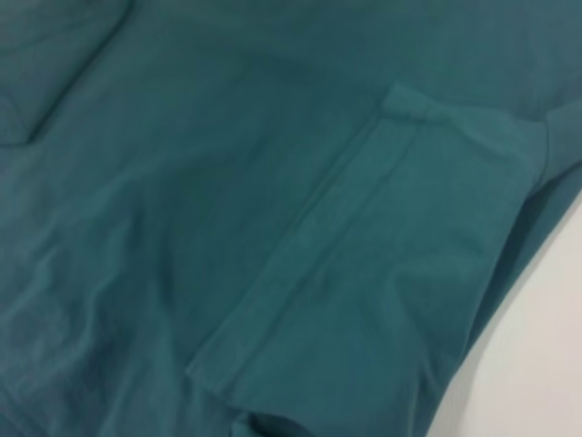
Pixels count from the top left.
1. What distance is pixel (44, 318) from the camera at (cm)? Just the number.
26.7
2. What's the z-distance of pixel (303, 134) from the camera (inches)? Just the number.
12.0
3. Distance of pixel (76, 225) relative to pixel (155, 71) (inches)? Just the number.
4.2
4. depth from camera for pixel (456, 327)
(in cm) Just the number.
24.8
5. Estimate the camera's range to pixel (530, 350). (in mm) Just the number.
250
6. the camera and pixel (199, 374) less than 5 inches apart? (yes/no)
No.
